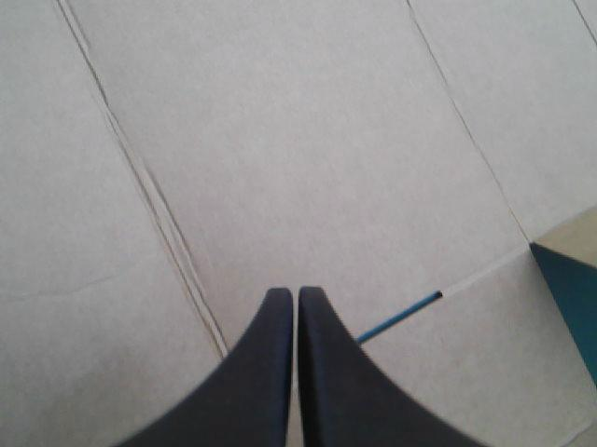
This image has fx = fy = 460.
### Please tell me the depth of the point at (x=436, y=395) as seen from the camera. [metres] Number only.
0.244

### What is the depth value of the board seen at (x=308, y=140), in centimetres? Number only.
25.4

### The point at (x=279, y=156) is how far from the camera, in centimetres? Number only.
24.9

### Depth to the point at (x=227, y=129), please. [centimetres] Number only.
24.5

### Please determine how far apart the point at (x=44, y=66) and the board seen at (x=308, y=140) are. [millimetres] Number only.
138

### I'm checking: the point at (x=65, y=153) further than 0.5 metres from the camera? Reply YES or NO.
NO

